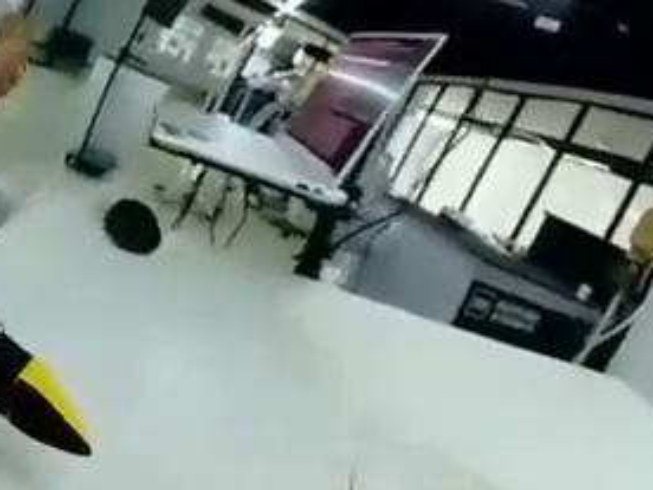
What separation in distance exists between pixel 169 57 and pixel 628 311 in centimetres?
539.5

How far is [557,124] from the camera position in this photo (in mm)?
4479

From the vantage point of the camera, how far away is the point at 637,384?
2.37 m

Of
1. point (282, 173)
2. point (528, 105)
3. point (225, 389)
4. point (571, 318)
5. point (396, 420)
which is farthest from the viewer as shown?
point (528, 105)

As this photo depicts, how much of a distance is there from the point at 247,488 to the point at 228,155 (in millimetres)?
417

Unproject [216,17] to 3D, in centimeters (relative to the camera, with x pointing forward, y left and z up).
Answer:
(555.1, 152.8, 267.2)

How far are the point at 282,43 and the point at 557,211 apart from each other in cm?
381.0

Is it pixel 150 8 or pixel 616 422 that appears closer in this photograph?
pixel 616 422

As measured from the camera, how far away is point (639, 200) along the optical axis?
3.40 m

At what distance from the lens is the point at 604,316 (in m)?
2.43

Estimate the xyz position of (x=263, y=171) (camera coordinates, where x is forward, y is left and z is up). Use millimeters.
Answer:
(596, 78, 86)

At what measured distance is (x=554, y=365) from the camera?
0.87m

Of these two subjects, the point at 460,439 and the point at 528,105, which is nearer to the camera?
the point at 460,439

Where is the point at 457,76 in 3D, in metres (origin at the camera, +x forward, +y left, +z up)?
(5.917, -1.533, 2.140)

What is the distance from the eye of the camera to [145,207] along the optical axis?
0.57 metres

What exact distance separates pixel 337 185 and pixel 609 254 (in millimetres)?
2584

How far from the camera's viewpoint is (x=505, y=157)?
16.368 feet

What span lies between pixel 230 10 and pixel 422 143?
2.97 m

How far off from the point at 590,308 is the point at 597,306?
71 mm

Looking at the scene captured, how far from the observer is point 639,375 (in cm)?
237.2

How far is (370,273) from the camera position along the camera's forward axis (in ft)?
9.06

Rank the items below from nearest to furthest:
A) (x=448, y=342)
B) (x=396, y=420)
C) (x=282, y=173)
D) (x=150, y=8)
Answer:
1. (x=396, y=420)
2. (x=282, y=173)
3. (x=448, y=342)
4. (x=150, y=8)

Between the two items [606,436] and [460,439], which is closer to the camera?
[460,439]
